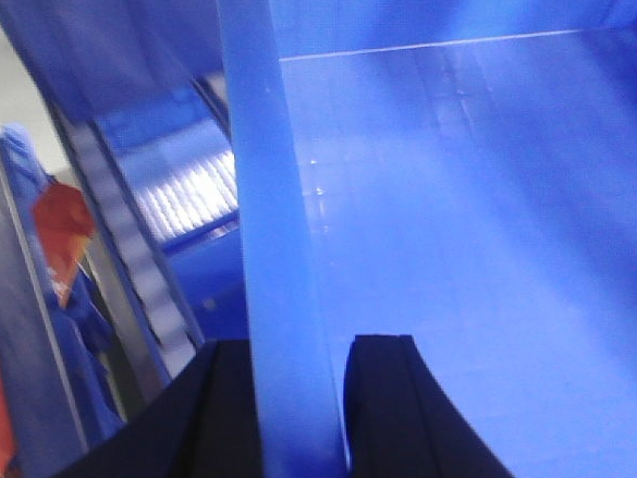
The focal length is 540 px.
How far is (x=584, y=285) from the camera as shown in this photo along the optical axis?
0.956 feet

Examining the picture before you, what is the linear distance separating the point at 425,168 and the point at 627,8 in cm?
21.6

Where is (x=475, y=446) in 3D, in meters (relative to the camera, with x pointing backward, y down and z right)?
(-0.079, 0.029, 0.022)

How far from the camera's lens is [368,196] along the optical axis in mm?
305

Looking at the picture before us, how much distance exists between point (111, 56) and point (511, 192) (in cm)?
38.1

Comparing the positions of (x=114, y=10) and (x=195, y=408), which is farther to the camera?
(x=114, y=10)

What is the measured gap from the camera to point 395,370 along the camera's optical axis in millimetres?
96

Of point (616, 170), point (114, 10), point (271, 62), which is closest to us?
point (271, 62)

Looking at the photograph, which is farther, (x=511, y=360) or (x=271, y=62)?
(x=511, y=360)

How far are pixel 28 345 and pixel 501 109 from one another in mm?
343

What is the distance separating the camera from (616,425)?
27.5 centimetres

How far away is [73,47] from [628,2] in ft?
1.449

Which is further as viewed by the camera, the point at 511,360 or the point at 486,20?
the point at 486,20

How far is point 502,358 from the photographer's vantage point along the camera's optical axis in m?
0.258

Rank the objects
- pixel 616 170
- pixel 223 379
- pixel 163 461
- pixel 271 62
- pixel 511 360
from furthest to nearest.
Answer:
1. pixel 616 170
2. pixel 511 360
3. pixel 271 62
4. pixel 223 379
5. pixel 163 461

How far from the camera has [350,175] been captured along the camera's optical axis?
31.7cm

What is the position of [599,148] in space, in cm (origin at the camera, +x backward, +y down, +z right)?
(-34.3, -5.6, 17.3)

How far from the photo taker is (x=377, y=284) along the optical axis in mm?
292

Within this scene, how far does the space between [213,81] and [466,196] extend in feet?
1.212

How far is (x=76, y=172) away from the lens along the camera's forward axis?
1.687 feet

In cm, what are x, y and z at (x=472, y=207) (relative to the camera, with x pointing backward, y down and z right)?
(-29.6, -1.7, 8.2)

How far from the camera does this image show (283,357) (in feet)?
0.327

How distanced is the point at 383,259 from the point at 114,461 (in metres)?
0.223
